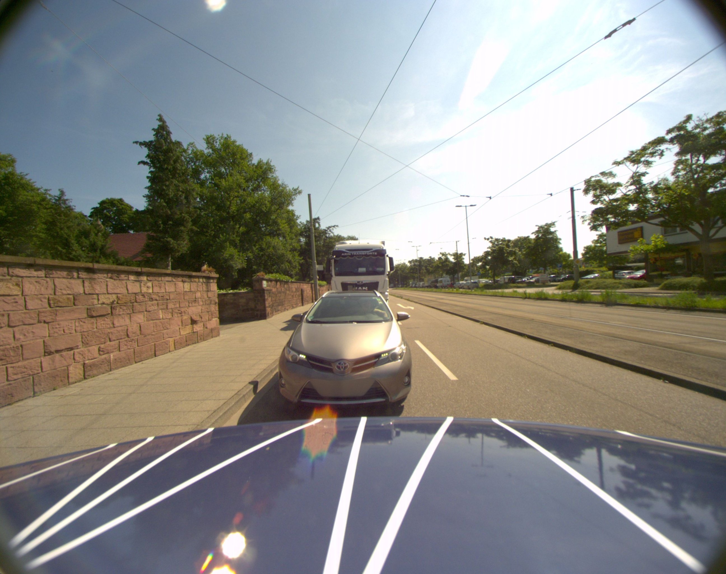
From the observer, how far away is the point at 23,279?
3534mm

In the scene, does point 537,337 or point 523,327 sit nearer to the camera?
point 537,337

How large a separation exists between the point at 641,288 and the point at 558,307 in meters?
14.4

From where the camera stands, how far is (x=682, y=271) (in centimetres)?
2501

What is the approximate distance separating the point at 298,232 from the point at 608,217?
35.6 metres

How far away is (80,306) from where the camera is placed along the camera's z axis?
422 centimetres

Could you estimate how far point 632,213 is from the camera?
18.3 metres

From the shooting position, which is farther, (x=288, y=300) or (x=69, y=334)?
(x=288, y=300)

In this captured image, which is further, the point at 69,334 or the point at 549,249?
the point at 549,249

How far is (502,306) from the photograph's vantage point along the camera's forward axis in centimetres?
1508

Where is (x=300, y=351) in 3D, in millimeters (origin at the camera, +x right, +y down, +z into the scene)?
(-815, 777, 3250)

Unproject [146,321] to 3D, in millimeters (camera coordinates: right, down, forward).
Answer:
(-4681, 682, 5468)

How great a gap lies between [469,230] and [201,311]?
94.0 ft

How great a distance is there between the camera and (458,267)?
198ft

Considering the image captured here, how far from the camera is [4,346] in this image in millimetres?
3315

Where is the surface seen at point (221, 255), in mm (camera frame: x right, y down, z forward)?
(-13231, -3184, 23555)

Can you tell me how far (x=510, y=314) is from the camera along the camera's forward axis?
38.2ft

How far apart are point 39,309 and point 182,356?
2.82 m

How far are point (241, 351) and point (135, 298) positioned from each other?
2.48m

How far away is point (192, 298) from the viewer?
6972 mm

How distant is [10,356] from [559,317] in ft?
46.2

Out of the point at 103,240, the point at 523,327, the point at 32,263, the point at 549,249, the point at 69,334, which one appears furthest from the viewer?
the point at 549,249

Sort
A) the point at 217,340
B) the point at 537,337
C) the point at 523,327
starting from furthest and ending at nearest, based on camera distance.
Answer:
the point at 523,327 > the point at 217,340 > the point at 537,337
